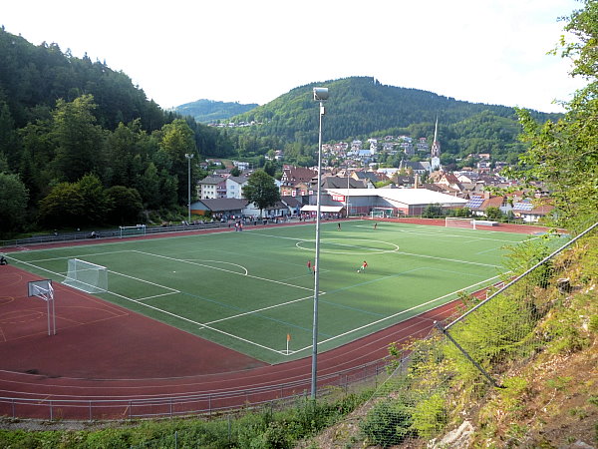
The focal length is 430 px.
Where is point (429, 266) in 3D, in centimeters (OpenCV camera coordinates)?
(1287, 419, 4241)

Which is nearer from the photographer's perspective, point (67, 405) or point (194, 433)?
point (194, 433)

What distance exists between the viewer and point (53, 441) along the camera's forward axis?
13.0m

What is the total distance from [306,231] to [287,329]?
1672 inches

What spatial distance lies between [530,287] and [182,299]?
80.1 feet

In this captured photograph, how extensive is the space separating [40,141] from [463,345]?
75573 mm

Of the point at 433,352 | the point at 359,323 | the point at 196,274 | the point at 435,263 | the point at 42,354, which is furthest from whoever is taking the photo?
the point at 435,263

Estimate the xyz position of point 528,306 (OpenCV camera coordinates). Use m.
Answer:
(4.94, 1.77, 9.21)

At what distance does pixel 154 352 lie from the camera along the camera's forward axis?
20953 millimetres

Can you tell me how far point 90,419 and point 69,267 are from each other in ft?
68.4

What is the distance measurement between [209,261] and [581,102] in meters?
35.2

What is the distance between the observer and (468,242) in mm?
58875

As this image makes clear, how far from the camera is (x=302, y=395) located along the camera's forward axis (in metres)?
16.5

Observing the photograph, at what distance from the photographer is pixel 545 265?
1020 cm

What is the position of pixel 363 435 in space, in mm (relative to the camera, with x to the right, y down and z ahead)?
(1371, 4497, 9141)

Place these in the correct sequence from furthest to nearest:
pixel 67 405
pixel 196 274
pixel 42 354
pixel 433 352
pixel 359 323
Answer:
1. pixel 196 274
2. pixel 359 323
3. pixel 42 354
4. pixel 67 405
5. pixel 433 352

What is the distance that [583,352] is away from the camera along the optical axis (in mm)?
7445

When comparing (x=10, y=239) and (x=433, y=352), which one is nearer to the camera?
(x=433, y=352)

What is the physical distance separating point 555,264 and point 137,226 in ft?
188

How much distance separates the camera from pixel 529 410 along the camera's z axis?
680 cm

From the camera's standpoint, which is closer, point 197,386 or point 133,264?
point 197,386

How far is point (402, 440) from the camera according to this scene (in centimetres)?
839

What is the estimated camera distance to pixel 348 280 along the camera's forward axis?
3556 cm
